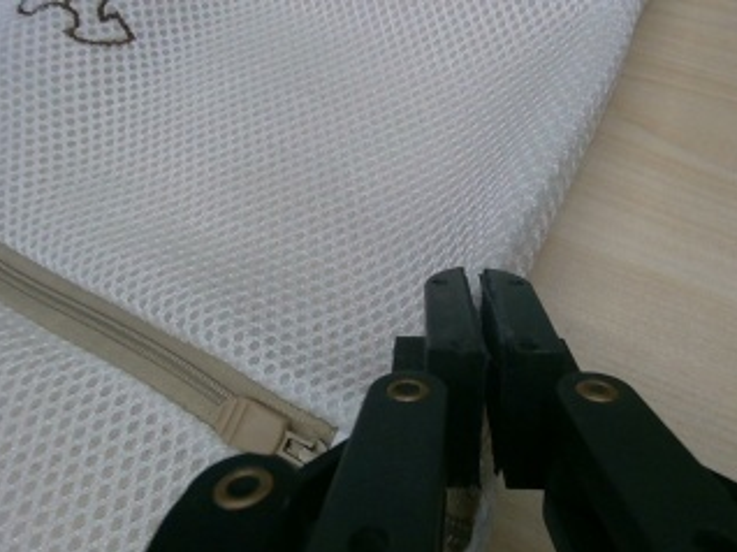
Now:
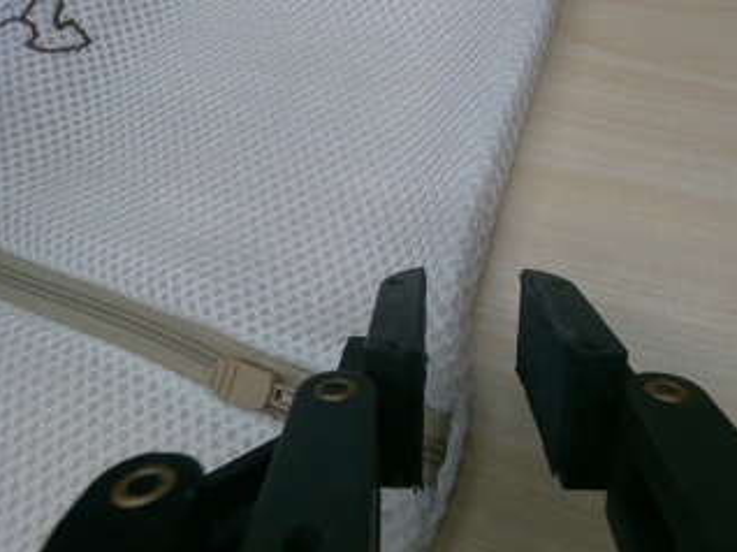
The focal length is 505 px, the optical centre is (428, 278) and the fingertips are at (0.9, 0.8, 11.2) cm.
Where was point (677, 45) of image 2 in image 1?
[725, 142]
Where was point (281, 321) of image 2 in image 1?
[301, 362]
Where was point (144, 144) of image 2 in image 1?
[178, 156]
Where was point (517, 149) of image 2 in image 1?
[560, 218]
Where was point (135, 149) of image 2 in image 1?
[168, 160]
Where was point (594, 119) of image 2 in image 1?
[638, 205]
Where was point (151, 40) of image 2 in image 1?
[196, 45]
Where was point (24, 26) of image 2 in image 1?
[66, 13]
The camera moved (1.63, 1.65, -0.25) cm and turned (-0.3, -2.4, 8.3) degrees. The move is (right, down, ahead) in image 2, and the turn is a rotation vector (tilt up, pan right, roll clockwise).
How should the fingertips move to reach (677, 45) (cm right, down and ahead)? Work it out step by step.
In image 1: (725, 142)
Lens distortion: small
With the camera's turn undone = (725, 142) rotated by (0.3, 2.4, -8.3) degrees = (731, 92)
Disparity in x = 731 - 677 = 54 px
Pixels from centre = 731 - 428 = 303 px
Depth = (focal length * move right - pixels from centre * move ahead) / disparity = (505 * 1.63 - 303 * (-0.25)) / 54 = (823.15 - (-75.75)) / 54 = 898.9 / 54 = 16.6 cm
Right of the camera: about 8.3 cm
Down from the camera: about -7.8 cm
Offset = (right, down, depth) - fingertips = (8.3, -7.8, 16.6) - (0.9, 0.8, 11.2) = (7.4, -8.6, 5.4) cm
Between the fingers? no
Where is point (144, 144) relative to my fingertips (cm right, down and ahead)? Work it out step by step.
In image 1: (178, 156)
Lens distortion: small
With the camera's turn undone = (178, 156) rotated by (0.3, 2.4, -8.3) degrees = (189, 191)
Disparity in y = 191 - 144 = 47 px
Pixels from centre = 191 - 278 = -87 px
Depth = (focal length * move down - pixels from centre * move ahead) / disparity = (505 * 1.65 - (-87) * (-0.25)) / 47 = (833.25 - 21.75) / 47 = 811.5 / 47 = 17.3 cm
Right of the camera = (x - centre x) * depth / focal length = (144 - 428) * 17.3 / 505 = -9.7 cm
Down from the camera = (y - centre y) * depth / focal length = (144 - 278) * 17.3 / 505 = -4.6 cm
Offset = (right, down, depth) - fingertips = (-9.7, -4.6, 17.3) - (0.9, 0.8, 11.2) = (-10.6, -5.4, 6.1) cm
Between the fingers? no
